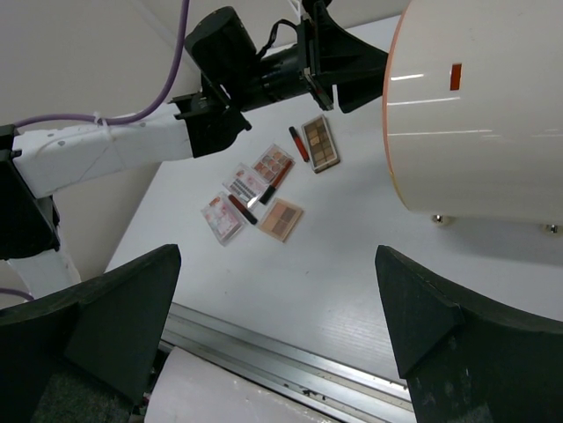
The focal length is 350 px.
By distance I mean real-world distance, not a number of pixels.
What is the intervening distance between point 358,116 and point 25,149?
0.513 metres

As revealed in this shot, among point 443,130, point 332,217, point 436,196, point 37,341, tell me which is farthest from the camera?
point 332,217

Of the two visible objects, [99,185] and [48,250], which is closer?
[48,250]

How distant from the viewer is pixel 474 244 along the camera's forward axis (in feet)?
1.442

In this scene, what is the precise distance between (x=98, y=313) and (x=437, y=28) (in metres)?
0.330

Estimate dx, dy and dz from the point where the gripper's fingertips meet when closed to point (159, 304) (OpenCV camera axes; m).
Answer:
(-0.043, 0.017, -0.021)

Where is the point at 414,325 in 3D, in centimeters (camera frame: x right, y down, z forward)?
(3.7, 3.5, 10.2)

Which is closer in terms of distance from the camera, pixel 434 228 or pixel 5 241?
pixel 5 241

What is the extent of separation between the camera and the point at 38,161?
0.354 m

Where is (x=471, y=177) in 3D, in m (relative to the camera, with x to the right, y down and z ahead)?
(0.159, -0.027, 0.299)

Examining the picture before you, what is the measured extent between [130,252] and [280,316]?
18.46 inches

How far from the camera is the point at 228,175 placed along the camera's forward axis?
0.764m

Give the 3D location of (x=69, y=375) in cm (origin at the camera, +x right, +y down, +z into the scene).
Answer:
(-5.0, 3.8, 7.8)

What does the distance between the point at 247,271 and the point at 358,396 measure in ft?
0.885

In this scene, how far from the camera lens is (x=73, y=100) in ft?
2.673

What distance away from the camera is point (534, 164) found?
26.5cm

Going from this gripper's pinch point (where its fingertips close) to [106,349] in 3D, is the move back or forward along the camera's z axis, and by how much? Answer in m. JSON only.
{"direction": "back", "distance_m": 0.057}

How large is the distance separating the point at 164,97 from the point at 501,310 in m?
0.415

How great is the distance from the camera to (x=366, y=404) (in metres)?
0.417

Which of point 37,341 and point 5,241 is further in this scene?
point 5,241

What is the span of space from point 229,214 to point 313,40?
0.398 m

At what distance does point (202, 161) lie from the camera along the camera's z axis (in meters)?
0.843

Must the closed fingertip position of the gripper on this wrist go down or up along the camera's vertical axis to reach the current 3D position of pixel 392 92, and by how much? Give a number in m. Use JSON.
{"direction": "up", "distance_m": 0.122}

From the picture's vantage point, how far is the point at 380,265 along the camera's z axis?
142mm

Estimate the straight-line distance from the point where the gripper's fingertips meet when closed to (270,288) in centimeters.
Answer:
43.1

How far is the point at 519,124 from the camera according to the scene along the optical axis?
0.259 meters

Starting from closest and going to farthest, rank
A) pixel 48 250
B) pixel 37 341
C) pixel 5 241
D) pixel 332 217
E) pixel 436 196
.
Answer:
1. pixel 37 341
2. pixel 436 196
3. pixel 5 241
4. pixel 48 250
5. pixel 332 217
